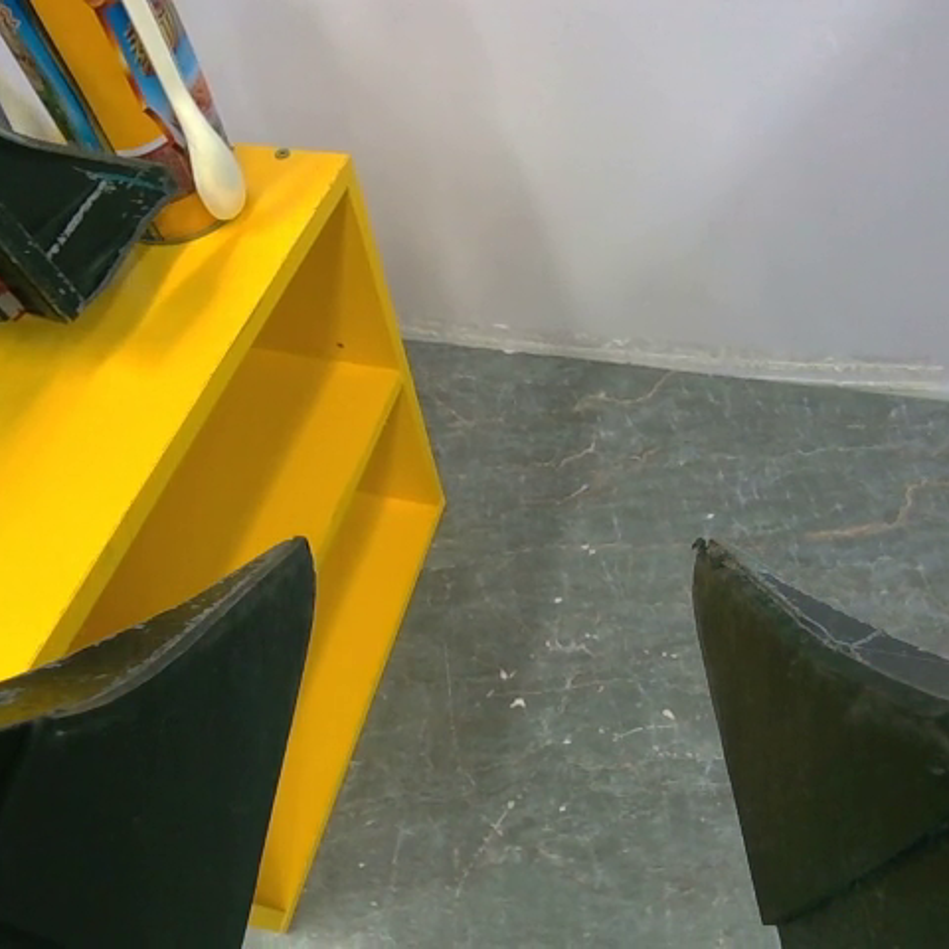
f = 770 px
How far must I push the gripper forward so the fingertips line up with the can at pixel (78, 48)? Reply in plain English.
Ignoring sideways offset, the can at pixel (78, 48) is ahead of the fingertips along the gripper's pointing direction by 231 mm.
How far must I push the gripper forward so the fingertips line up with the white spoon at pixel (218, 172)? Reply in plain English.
Ignoring sideways offset, the white spoon at pixel (218, 172) is ahead of the fingertips along the gripper's pointing direction by 241 mm.
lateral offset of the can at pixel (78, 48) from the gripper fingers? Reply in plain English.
The horizontal offset in the image from the tool tip to the can at pixel (78, 48) is 163 mm to the left.
